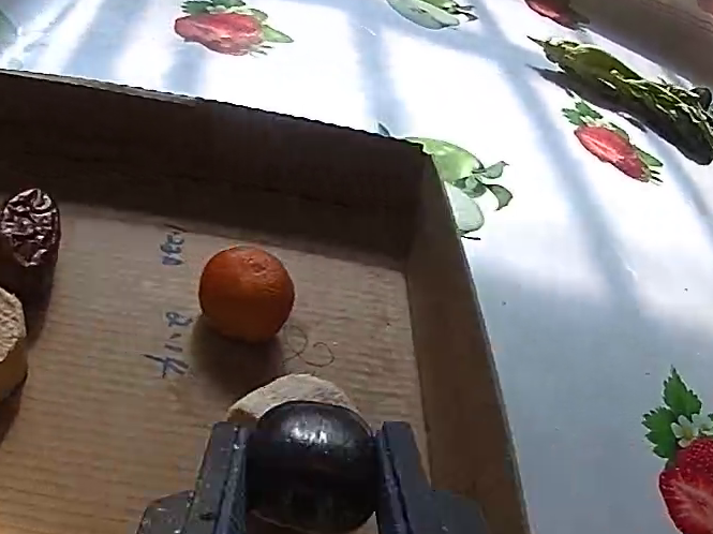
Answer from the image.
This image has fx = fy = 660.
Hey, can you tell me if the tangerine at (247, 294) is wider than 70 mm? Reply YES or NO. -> NO
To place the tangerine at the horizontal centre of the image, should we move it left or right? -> right
